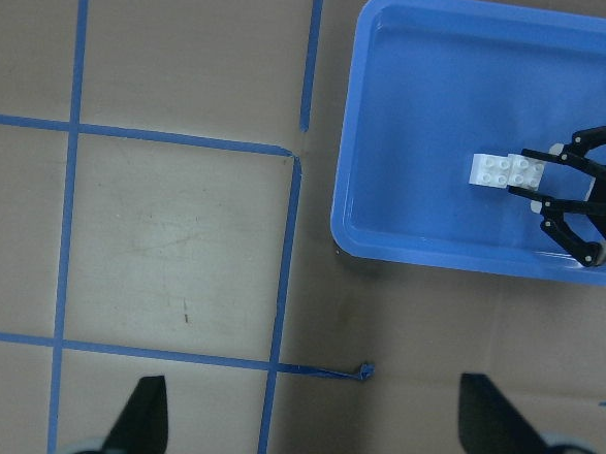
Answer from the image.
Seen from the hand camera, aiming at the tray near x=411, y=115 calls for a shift up.
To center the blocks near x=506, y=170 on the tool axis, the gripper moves 22 centimetres to the right and 6 centimetres up.
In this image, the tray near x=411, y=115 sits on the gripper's right.
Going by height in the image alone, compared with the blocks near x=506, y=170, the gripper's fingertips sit lower.
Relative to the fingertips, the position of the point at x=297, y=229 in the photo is higher.
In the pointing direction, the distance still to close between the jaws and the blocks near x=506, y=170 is 34 centimetres.
